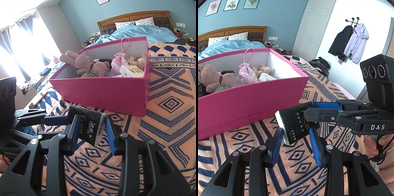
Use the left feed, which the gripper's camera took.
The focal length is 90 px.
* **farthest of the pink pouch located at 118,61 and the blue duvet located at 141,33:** The blue duvet
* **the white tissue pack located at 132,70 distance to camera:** 218 millimetres
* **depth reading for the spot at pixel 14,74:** 1531 millimetres
